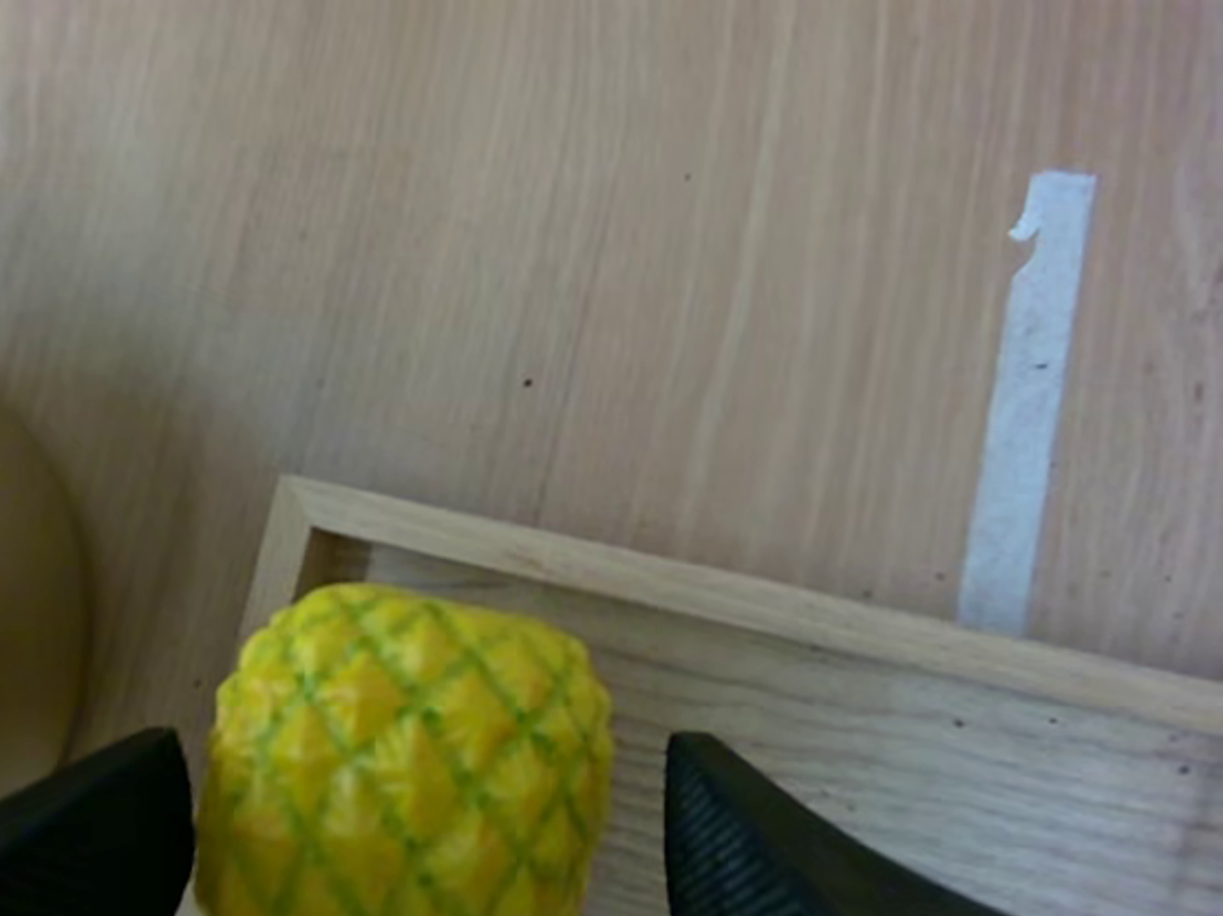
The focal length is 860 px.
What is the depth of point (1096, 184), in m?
0.164
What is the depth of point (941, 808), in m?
0.147
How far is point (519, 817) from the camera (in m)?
0.105
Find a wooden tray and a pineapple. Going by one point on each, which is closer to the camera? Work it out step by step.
Wooden tray: at (694, 592), depth ≈ 14.2 cm
Pineapple: at (402, 797), depth ≈ 10.1 cm
Depths: 10.1 < 14.2
Answer: pineapple
